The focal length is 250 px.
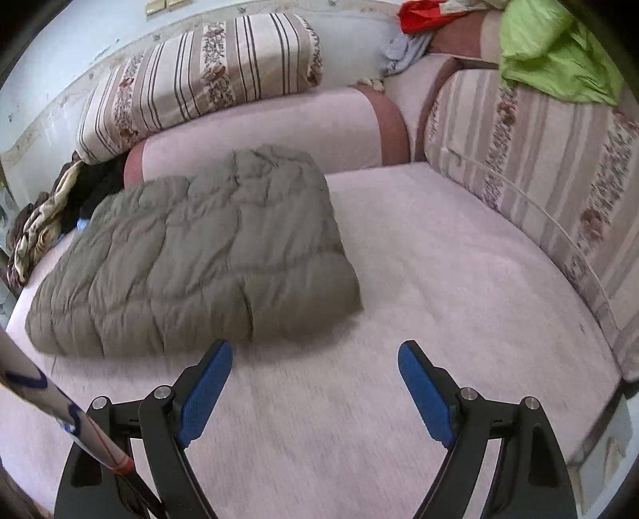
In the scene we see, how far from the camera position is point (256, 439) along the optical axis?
0.602 feet

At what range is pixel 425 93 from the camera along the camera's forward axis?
1.609 feet

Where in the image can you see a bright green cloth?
[550,48]

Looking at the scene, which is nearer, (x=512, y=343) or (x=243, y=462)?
(x=243, y=462)

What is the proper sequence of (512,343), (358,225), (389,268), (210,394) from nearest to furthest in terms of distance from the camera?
1. (210,394)
2. (512,343)
3. (389,268)
4. (358,225)

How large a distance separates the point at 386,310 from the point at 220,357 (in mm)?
220

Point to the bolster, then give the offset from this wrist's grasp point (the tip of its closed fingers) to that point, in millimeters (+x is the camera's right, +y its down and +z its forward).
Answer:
(272, 128), offset (-108, -391, 379)

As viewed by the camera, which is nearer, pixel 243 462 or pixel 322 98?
pixel 243 462

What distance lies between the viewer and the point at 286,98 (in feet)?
1.718

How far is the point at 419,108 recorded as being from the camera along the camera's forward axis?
525mm

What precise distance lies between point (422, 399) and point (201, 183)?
38.5cm

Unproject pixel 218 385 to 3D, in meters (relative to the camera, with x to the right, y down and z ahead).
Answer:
(-0.042, 0.047, 0.091)

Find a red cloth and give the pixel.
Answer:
[419,15]

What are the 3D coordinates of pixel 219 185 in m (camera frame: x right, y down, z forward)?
(-0.140, -0.131, 0.319)

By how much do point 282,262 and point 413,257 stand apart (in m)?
0.208

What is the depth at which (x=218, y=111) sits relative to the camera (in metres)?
0.504

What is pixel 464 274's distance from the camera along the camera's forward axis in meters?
0.303

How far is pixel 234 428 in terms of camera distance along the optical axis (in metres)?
0.191

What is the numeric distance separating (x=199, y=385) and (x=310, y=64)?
2.222ft

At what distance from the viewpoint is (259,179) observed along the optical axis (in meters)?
0.322
